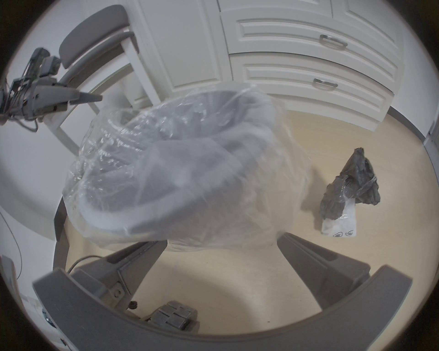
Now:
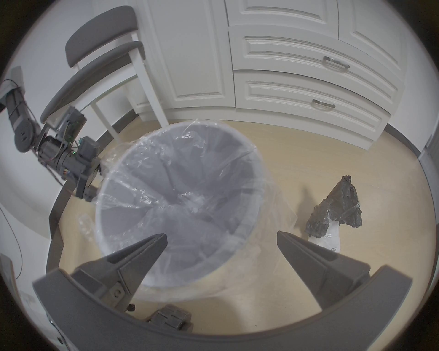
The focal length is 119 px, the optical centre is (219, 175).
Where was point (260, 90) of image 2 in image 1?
[259, 72]
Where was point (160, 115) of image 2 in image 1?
[156, 102]
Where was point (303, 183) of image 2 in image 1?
[311, 164]
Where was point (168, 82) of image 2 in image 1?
[164, 73]
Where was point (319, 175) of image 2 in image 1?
[327, 155]
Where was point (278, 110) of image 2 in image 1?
[279, 91]
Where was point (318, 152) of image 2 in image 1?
[324, 133]
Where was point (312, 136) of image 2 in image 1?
[316, 117]
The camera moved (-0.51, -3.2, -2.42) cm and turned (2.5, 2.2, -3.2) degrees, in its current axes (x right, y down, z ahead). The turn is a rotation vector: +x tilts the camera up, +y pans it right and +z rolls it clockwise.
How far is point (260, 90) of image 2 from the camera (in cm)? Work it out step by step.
Match in image 1: (259, 72)
Lens distortion: too large to triangulate
Depth by eye: about 42.9 cm
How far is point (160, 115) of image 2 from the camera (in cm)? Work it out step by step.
Match in image 1: (156, 102)
Lens distortion: too large to triangulate
Depth by eye: about 33.0 cm
